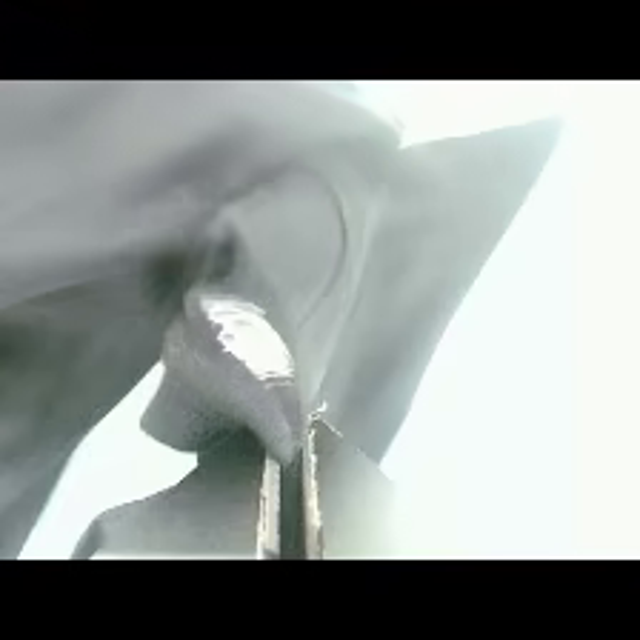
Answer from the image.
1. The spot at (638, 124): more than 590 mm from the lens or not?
Nope
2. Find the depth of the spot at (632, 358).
374 mm
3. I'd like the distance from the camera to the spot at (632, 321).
369 mm
